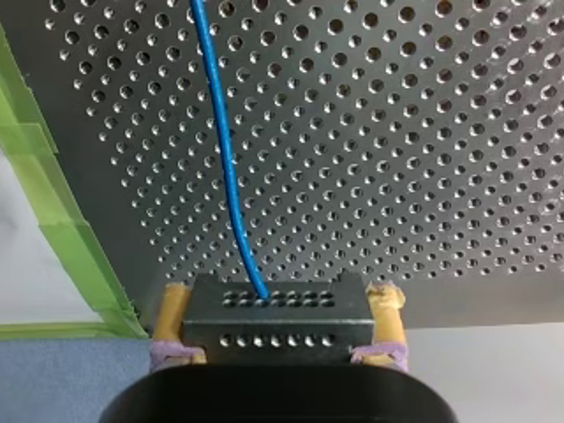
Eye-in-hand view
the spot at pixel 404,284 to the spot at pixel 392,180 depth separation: 0.065 metres.
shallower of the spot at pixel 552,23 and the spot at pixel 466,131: The spot at pixel 552,23.
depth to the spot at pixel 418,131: 0.348 metres.
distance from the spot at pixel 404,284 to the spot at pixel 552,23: 0.221 metres.
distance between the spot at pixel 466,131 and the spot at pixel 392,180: 0.058 metres.
